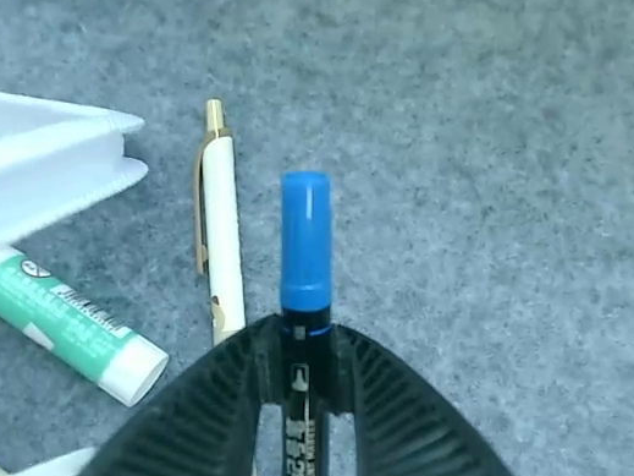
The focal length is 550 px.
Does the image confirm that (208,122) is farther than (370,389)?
Yes

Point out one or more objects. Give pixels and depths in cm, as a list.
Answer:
- cream pen (218, 230): 18.6 cm
- blue marker (304, 242): 11.2 cm

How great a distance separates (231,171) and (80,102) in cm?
6.3

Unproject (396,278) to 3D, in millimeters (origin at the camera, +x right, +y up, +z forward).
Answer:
(28, -14, 190)

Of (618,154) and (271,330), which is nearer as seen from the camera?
(271,330)

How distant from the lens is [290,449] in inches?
4.75

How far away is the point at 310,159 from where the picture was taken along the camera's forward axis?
0.195m

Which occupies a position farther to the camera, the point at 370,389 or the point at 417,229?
the point at 417,229

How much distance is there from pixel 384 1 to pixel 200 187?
94mm

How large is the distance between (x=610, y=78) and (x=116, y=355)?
0.627ft

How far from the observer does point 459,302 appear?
18.8 cm

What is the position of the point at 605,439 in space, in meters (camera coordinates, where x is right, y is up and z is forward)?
(0.097, -0.068, 0.183)

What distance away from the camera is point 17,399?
0.639 feet

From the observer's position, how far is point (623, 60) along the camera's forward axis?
19.1 cm

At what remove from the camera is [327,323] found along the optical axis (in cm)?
11.8

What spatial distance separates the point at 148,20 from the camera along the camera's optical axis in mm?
202

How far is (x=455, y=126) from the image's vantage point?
0.193 metres

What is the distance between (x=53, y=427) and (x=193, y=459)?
13.2 cm
